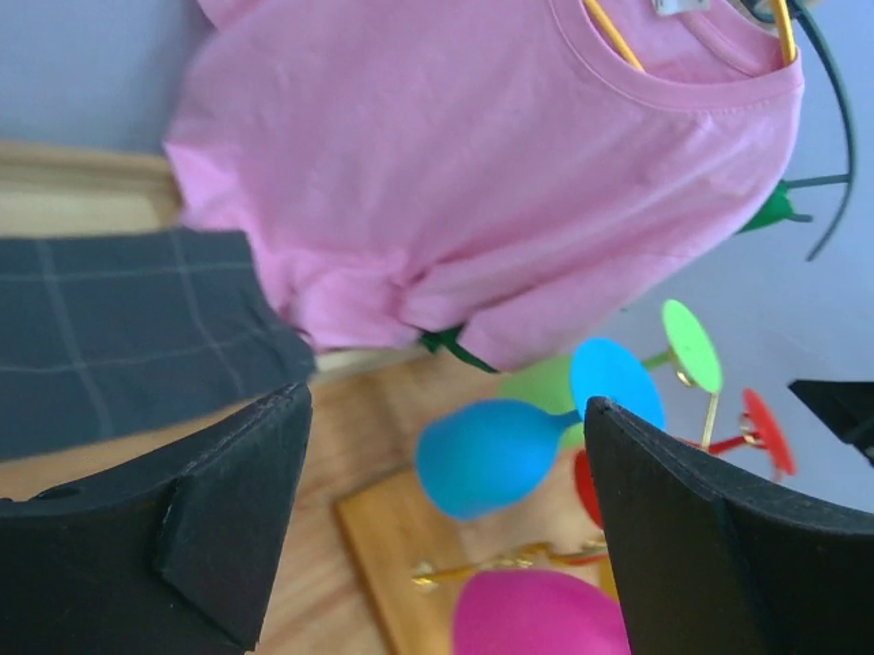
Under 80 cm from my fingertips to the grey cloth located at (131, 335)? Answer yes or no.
yes

